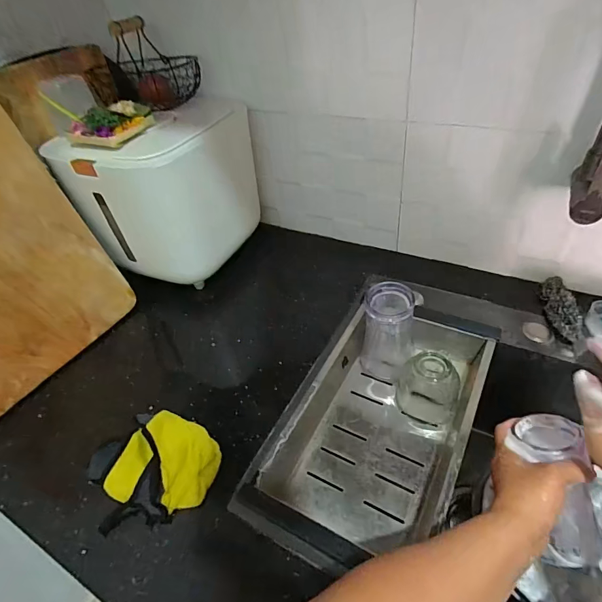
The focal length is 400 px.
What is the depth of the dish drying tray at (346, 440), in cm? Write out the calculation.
Opposite edges: (449, 322), (305, 562)
True size ≈ 36.1 cm
Size in the image = sqrt((449 - 305)^2 + (562 - 322)^2) = 280 px
Distance = focal length * true size / size in the image = 400 * 36.1 / 280 = 51.6 cm
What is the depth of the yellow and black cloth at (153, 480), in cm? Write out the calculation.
Opposite edges: (88, 480), (221, 451)
True size ≈ 15.4 cm
Size in the image = sqrt((221 - 88)^2 + (480 - 451)^2) = 136 px
Distance = focal length * true size / size in the image = 400 * 15.4 / 136 = 45.3 cm
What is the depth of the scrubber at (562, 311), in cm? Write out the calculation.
Opposite edges: (547, 278), (576, 344)
True size ≈ 10.3 cm
Size in the image = sqrt((576 - 547)^2 + (344 - 278)^2) = 72 px
Distance = focal length * true size / size in the image = 400 * 10.3 / 72 = 57.2 cm
